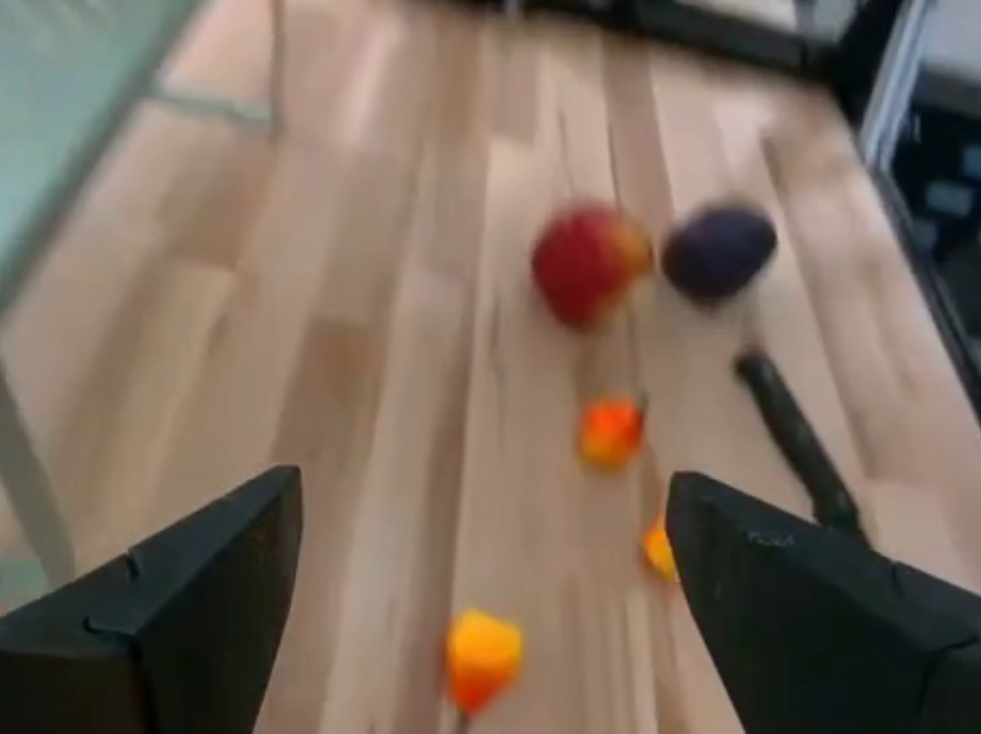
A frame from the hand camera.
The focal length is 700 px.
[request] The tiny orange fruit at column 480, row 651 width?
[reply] 2.8 cm
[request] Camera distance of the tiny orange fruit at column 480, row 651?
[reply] 25.6 cm
